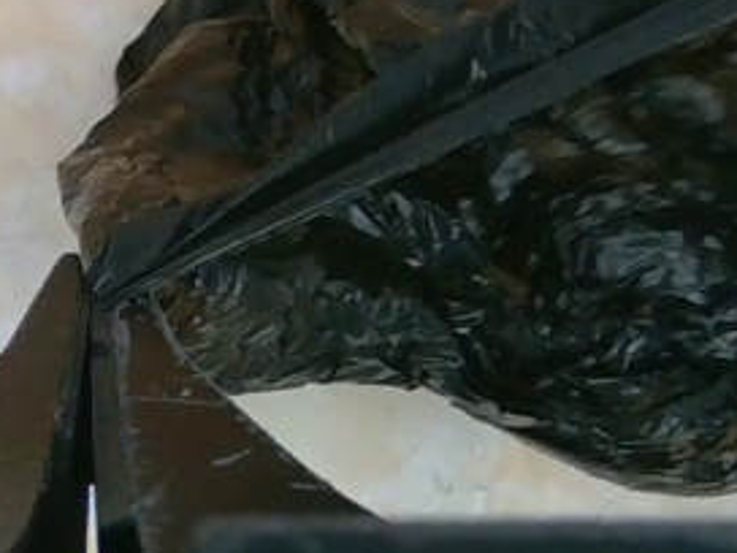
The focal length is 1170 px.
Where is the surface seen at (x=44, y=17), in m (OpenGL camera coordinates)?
(-0.114, 0.091, -0.397)

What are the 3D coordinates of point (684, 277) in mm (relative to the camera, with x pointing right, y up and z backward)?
(59, 1, -250)

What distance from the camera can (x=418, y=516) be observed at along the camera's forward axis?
0.38 m

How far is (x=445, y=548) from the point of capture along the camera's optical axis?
3.5 centimetres

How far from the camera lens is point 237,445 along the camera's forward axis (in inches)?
3.56

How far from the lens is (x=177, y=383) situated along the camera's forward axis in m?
0.10

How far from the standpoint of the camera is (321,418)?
0.39 metres

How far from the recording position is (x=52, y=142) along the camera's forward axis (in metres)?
0.39

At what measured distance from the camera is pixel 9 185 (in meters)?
0.39

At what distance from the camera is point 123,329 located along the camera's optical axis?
0.12 meters
